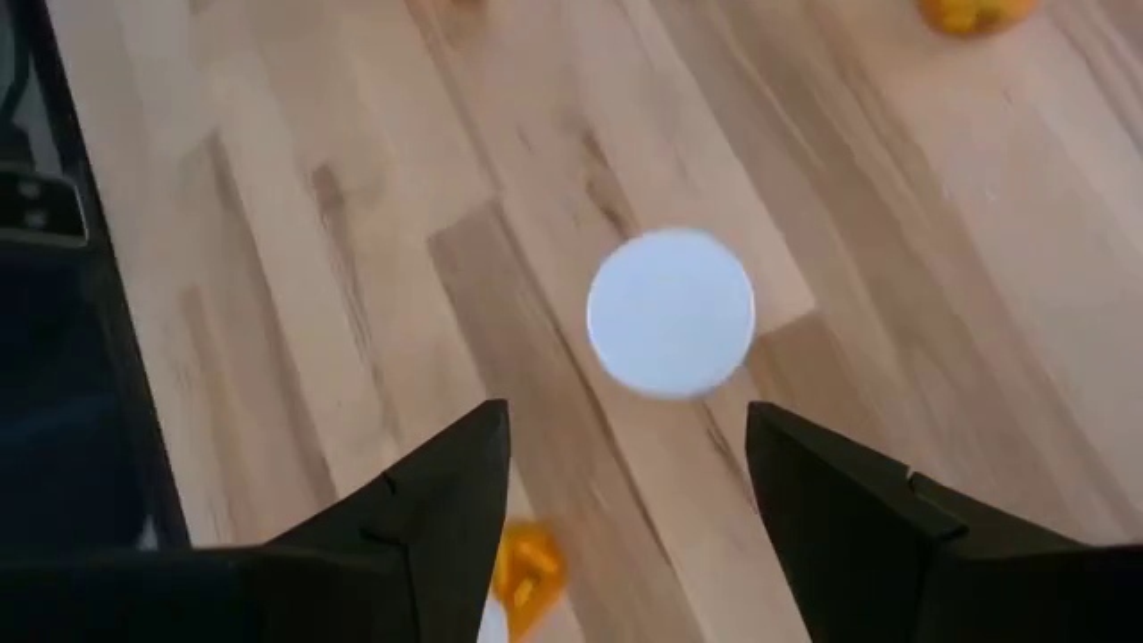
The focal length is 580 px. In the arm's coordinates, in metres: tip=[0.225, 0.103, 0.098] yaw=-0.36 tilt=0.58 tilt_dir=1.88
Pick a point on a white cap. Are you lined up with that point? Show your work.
White cap: at (674, 309)
Where the gripper would land: (687, 409)
Gap right in the picture ≈ -0.004 m
Gap up in the picture ≈ 0.026 m
Picture right, in the arm's axes = (cos(yaw), sin(yaw)) = (cos(-0.36), sin(-0.36)) = (0.936, -0.352)
Picture up, in the arm's axes = (-sin(yaw), cos(yaw)) = (0.352, 0.936)
Move = gap right × picture right + gap up × picture up = -0.004 × (0.936, -0.352) + 0.026 × (0.352, 0.936) = (0.005, 0.026) m
New position = tip + move = (0.225, 0.103) + (0.005, 0.026) = (0.230, 0.129) m
Distance to move = √(0.005² + 0.026²) = 0.026 m
Lined up (within 0.02 m)? 0.026 ≥ 0.02, so no
